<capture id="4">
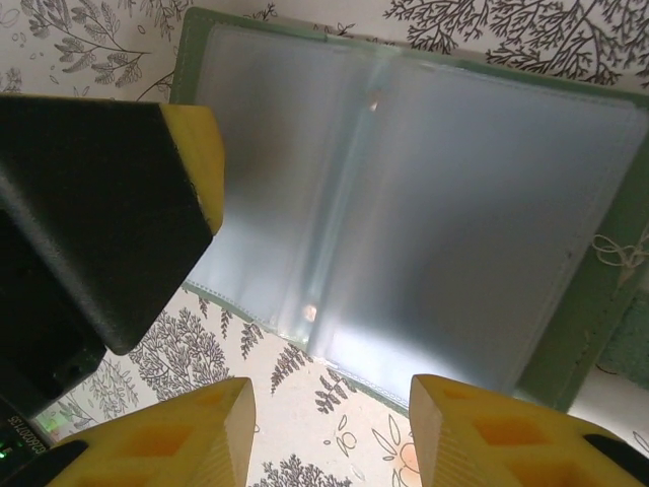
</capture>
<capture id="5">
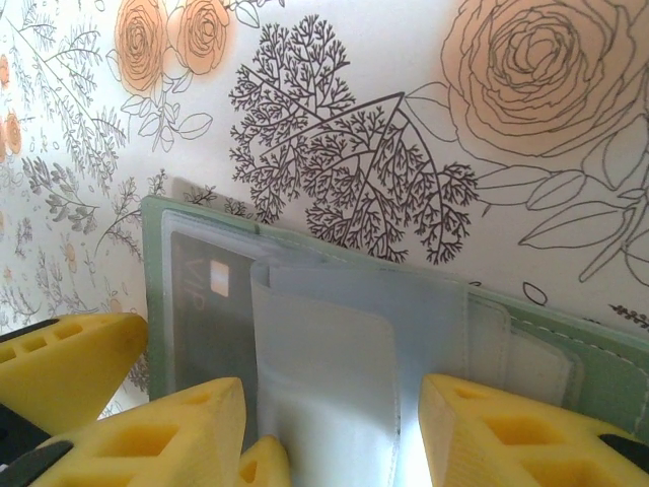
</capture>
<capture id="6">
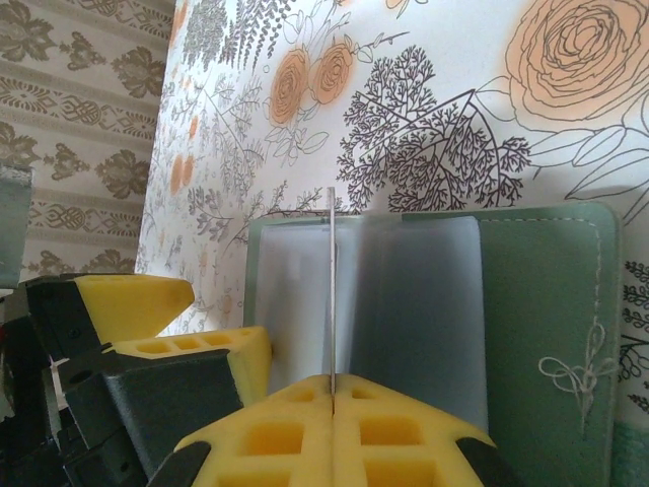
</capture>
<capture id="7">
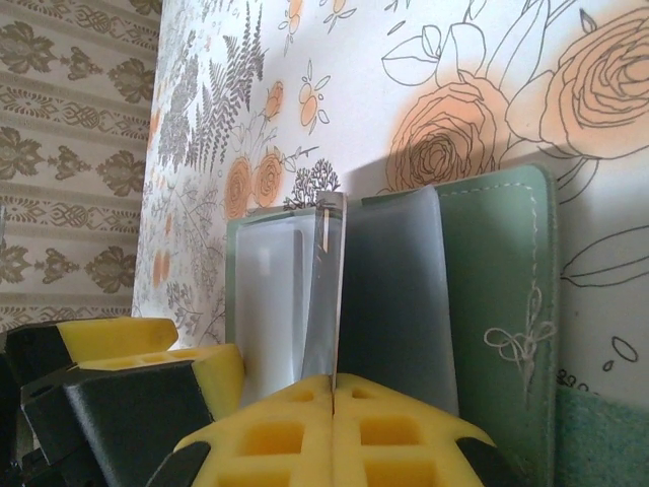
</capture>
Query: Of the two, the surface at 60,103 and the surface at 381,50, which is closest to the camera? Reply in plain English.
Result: The surface at 381,50 is closer to the camera.
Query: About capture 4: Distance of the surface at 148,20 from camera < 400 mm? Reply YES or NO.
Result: YES
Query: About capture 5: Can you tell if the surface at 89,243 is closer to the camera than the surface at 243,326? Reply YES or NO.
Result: NO
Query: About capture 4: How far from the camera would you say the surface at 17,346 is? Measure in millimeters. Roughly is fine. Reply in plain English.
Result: Roughly 82 mm from the viewpoint.
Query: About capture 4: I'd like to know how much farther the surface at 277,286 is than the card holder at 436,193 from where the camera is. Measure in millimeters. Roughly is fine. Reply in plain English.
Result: It's 33 mm deeper.
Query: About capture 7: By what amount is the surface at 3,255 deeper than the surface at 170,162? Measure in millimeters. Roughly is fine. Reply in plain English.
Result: About 112 mm.
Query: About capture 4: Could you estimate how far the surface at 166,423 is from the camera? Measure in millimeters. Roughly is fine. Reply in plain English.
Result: Close to 70 mm.
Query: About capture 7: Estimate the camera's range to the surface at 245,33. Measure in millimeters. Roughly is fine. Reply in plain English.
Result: Approximately 240 mm.
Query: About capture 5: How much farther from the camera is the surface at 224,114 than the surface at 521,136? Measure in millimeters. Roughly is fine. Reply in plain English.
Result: Close to 53 mm.
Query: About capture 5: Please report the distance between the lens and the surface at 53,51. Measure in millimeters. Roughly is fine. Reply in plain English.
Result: Close to 205 mm.
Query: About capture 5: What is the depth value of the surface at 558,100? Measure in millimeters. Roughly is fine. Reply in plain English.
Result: About 72 mm.
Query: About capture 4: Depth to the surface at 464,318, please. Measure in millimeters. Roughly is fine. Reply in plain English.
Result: Looks like 116 mm.
